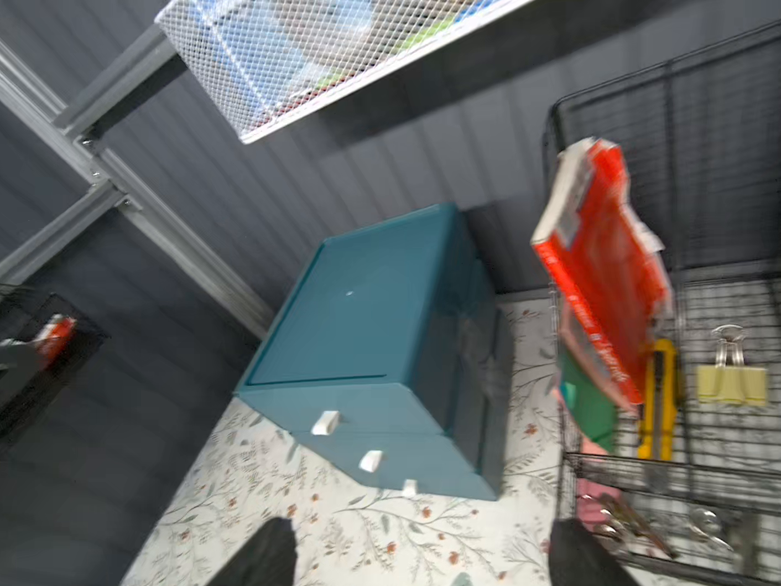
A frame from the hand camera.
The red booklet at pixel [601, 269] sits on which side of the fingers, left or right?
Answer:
Right.
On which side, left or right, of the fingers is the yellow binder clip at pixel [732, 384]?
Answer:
Right.
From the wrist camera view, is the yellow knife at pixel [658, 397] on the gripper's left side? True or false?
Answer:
False.
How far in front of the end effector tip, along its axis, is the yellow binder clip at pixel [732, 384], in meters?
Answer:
About 0.247 m.
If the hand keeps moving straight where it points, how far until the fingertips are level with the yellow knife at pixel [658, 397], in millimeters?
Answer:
About 250 mm.
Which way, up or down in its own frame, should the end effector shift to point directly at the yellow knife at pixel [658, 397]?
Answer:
Down.
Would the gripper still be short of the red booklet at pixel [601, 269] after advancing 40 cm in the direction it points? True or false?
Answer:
False.
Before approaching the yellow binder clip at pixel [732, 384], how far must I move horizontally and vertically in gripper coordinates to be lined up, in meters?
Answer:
Right: 0.300 m, down: 0.124 m.
